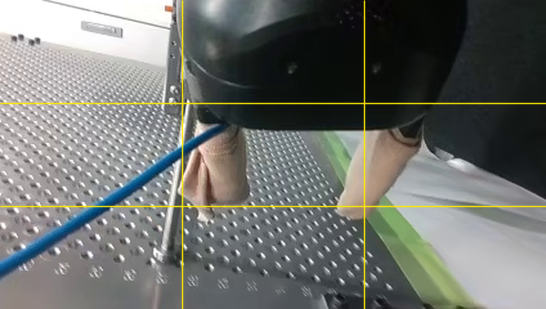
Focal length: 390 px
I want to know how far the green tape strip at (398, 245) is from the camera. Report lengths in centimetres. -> 37.2 centimeters.
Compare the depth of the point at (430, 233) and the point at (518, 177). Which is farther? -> The point at (518, 177).
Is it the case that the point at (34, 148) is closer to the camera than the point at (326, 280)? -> Nope.
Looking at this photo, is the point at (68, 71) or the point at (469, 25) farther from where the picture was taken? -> The point at (469, 25).
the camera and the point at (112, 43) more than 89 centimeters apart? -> Yep.
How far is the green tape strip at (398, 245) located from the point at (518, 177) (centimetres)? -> 48.9 centimeters.
